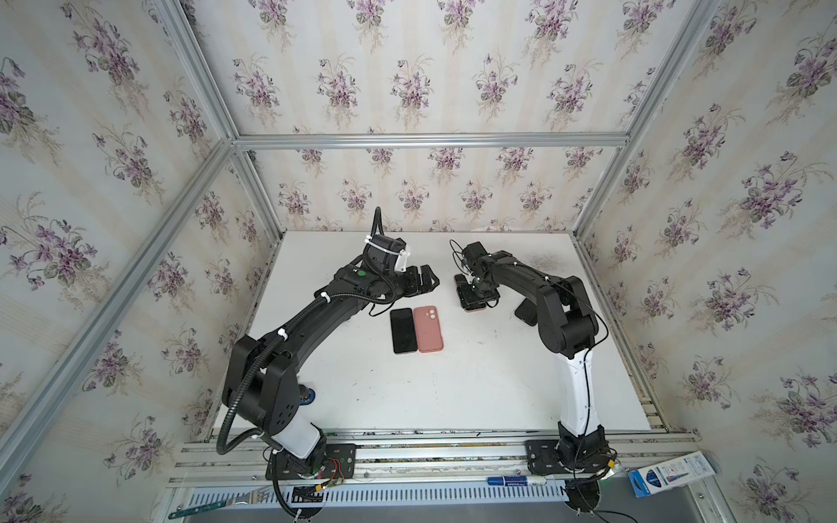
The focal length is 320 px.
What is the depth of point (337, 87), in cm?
91.8
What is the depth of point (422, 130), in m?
1.013
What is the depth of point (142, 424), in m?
0.660
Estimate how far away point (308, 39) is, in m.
0.833
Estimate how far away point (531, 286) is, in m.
0.645
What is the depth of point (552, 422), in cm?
81.7
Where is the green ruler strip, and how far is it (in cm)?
(212, 505), 68.3 cm
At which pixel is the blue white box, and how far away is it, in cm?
(649, 479), 71.5 cm
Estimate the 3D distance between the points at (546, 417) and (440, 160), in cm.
83.3
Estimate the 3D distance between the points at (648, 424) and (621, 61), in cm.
95.5
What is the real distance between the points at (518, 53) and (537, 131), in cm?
24.0
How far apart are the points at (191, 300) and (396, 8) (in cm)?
89.7
